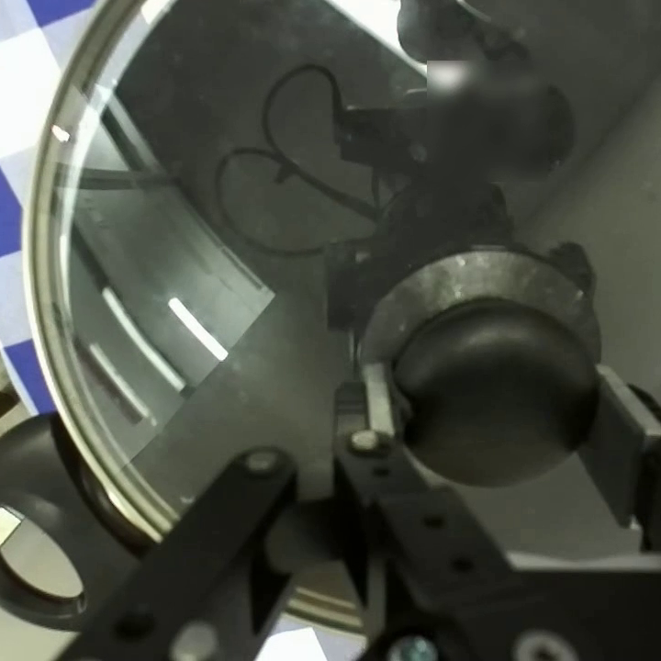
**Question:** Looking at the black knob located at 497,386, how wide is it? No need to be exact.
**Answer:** Looks like 0.04 m.

